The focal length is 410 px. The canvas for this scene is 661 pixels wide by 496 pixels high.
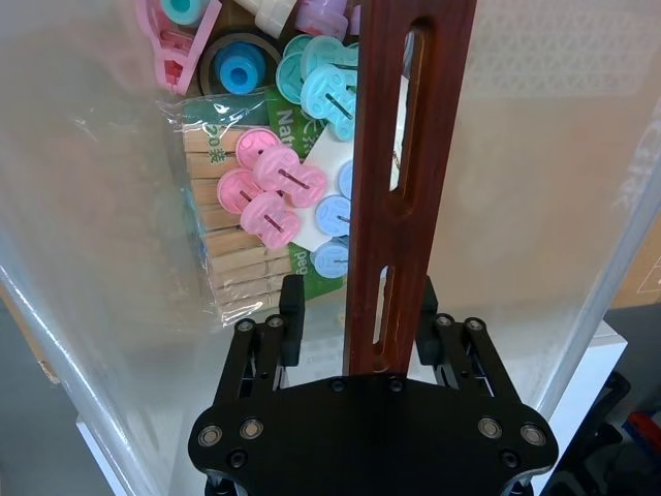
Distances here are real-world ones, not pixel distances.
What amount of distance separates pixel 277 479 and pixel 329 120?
159 mm

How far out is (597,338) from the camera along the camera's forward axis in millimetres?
393

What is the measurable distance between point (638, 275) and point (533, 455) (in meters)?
0.379

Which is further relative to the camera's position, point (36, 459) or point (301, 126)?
point (36, 459)

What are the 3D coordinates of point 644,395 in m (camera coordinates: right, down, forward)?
(1.202, 0.558, 1.525)

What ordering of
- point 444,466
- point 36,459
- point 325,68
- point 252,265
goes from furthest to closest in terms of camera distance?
point 36,459 > point 252,265 > point 325,68 > point 444,466

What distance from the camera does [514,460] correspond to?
10.2 cm

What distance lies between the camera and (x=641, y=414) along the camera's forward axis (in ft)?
5.224

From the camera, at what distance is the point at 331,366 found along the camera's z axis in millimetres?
254

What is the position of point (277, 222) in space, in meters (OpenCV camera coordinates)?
(-0.027, -0.014, 0.217)

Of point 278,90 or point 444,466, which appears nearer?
point 444,466

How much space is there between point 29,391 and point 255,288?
1.067 m

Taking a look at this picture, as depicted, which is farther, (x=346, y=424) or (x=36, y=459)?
(x=36, y=459)

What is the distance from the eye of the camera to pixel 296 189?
0.216 metres

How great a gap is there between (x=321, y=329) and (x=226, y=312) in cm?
6.5

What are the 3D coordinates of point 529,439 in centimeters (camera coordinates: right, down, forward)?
(5.3, 5.0, 10.6)

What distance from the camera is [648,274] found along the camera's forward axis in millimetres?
388

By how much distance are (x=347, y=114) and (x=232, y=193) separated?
0.236 ft

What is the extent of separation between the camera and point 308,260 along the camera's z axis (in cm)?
26.3

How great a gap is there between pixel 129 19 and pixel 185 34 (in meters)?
0.023

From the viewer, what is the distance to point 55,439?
3.635 feet

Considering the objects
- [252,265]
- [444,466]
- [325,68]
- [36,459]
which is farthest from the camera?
[36,459]

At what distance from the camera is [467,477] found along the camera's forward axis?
96mm
